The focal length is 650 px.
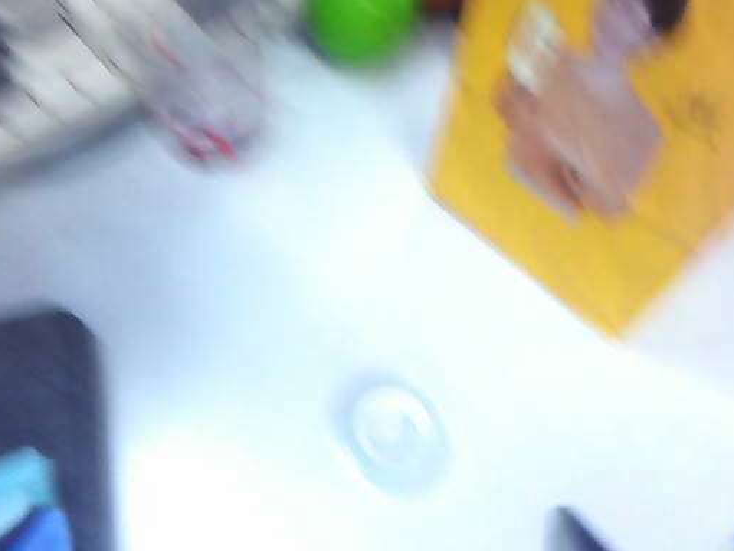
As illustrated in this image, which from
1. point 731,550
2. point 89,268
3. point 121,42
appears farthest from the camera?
point 121,42

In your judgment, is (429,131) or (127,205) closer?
(127,205)

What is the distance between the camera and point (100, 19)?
422 millimetres

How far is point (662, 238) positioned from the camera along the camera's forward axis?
0.954 feet

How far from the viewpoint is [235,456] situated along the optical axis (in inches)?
12.55

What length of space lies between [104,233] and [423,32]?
0.907 ft

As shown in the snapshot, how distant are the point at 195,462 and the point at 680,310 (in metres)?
0.273

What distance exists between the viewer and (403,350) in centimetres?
35.2

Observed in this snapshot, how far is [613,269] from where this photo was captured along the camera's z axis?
1.067 feet

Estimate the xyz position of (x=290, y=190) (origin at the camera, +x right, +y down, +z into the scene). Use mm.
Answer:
(-48, -53, 407)

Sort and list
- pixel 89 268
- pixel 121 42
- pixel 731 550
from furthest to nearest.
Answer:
pixel 121 42 → pixel 89 268 → pixel 731 550

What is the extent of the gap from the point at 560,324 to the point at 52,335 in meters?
0.265

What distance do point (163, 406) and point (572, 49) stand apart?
25.4 cm

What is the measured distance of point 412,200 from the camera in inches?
15.98

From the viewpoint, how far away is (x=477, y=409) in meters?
0.336

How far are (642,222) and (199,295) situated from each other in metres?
0.231

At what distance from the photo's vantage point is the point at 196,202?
15.74 inches

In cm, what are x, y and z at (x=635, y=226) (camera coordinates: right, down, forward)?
(12.2, -2.2, 29.8)

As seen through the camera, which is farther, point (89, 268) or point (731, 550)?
point (89, 268)

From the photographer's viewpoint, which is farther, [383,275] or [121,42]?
[121,42]

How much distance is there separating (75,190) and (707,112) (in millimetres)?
344

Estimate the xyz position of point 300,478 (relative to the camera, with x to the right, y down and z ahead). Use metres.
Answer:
(-0.032, 0.096, 0.314)

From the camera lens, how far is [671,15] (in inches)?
9.13
